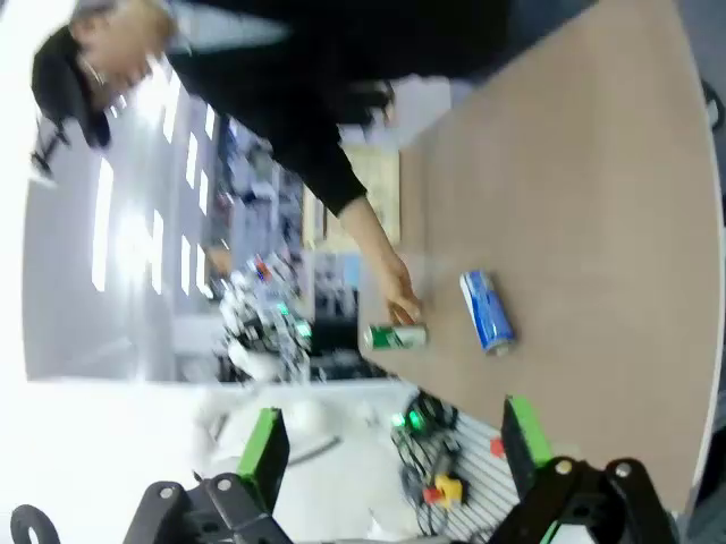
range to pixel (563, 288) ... 0.517 m
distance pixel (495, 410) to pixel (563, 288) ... 0.291 m
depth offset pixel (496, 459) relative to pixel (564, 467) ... 0.775 m
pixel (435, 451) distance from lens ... 1.107 m
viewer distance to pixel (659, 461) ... 0.337 m
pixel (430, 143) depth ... 0.986 m
